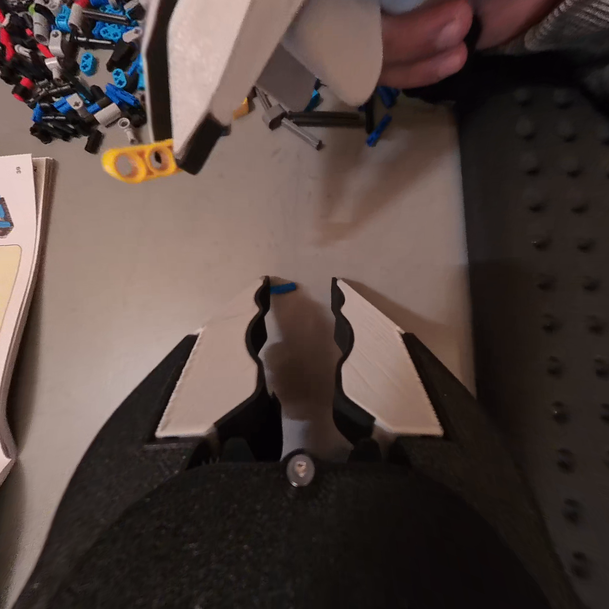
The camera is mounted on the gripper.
A string stretched from the spot at (576,89) to the spot at (450,88) would measure 3 inches.
The camera depth at the spot at (345,255) is 6 inches.
The camera is separated from the spot at (273,459) by 6 inches.
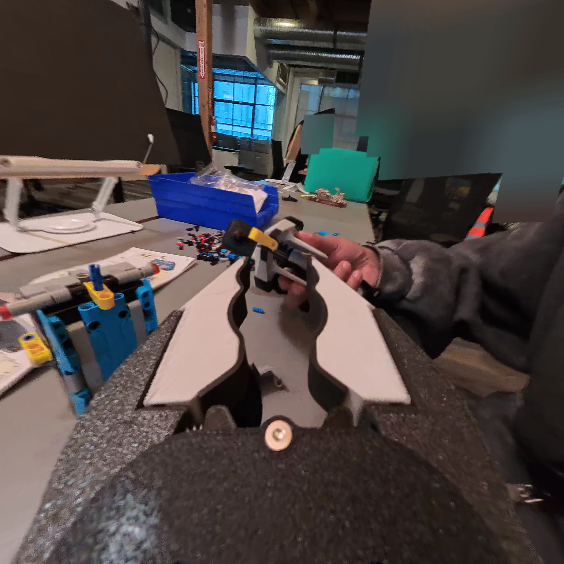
A string stretched from the spot at (353,157) to the spot at (261,181) would measure 25 inches.
The camera depth at the spot at (353,157) is 52 inches.
The camera is separated from the spot at (96,259) by 15 inches.
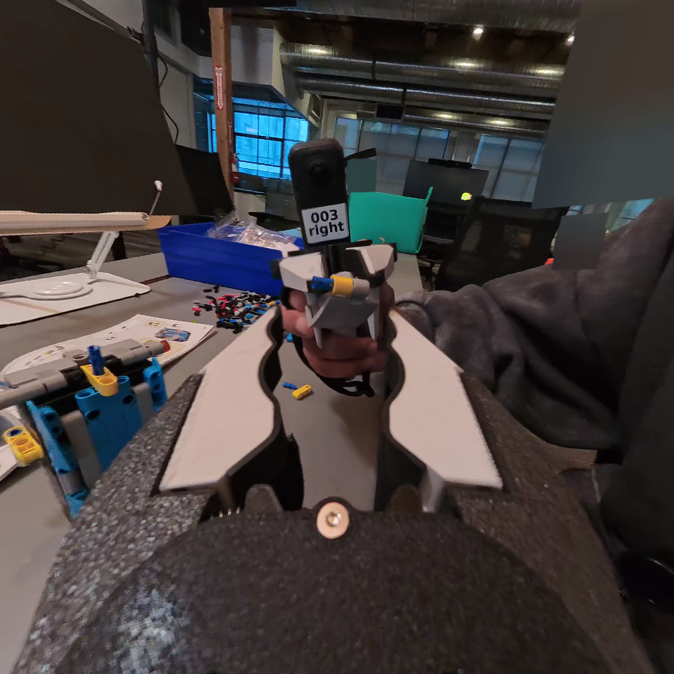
A string stretched from the spot at (273,552) to the spot at (65,325) would measure 20 inches.
The camera depth at the spot at (65,325) is 15 inches.
The camera is separated from the spot at (301,393) by 13 inches.
